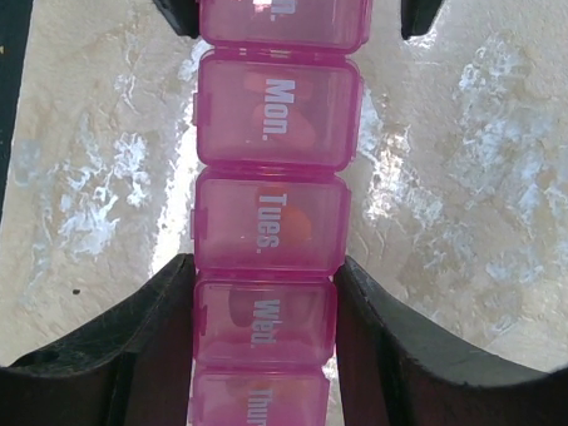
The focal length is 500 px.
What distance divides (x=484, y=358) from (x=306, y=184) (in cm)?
6.4

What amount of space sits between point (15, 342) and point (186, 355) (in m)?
0.135

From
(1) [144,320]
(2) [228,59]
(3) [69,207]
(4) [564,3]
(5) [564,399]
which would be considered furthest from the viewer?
(3) [69,207]

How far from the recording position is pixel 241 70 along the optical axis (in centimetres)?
11.5

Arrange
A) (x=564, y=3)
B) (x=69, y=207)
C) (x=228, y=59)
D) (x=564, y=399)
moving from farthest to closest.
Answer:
(x=69, y=207)
(x=564, y=3)
(x=228, y=59)
(x=564, y=399)

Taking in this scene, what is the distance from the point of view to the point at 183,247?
0.669ft

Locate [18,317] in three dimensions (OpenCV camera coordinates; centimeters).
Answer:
(-11.7, 4.6, 21.3)

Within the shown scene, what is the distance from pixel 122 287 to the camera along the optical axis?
0.683 feet

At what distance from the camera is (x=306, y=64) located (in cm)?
11.6

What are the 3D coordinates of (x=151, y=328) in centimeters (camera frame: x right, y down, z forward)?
(-2.4, 2.1, 8.9)

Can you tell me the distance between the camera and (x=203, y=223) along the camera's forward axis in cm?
12.6

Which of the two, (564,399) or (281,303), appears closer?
(564,399)

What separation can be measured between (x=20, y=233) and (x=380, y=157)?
15.4 cm

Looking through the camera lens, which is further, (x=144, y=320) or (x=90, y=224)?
(x=90, y=224)

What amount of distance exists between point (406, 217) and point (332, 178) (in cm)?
7.8

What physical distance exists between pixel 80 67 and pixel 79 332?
5.63 inches

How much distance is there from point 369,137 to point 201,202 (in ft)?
0.301

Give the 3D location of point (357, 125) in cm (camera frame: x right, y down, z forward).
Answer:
(1.8, -2.2, 12.4)

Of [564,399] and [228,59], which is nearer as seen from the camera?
[564,399]

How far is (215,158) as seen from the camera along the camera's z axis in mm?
121

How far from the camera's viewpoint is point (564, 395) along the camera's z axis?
0.038m

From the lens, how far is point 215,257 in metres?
0.128

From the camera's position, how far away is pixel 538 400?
0.136 ft
